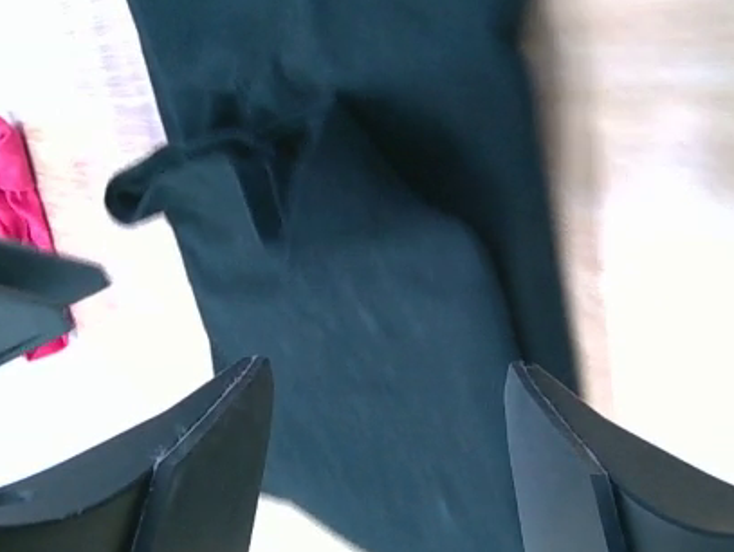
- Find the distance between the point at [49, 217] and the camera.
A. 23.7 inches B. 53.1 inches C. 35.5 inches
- A
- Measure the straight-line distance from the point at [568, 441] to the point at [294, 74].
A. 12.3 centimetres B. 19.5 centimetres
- B
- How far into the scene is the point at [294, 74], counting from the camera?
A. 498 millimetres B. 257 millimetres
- B
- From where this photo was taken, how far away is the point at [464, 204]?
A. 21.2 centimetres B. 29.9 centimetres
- A
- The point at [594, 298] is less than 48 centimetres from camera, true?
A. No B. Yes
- B
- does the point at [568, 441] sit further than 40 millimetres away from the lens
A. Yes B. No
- A
